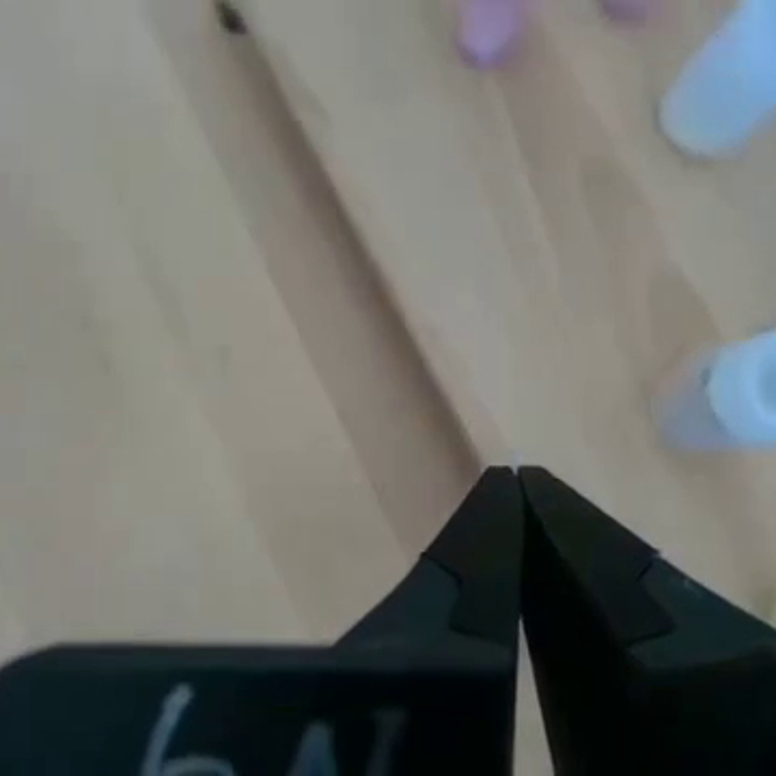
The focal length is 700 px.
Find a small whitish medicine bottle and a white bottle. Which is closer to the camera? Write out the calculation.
Small whitish medicine bottle: pixel (757, 395), depth ≈ 19.8 cm
White bottle: pixel (753, 65), depth ≈ 22.2 cm
Comparison: 19.8 < 22.2
Answer: small whitish medicine bottle
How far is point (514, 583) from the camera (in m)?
0.069
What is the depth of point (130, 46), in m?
0.297
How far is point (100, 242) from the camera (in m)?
0.284
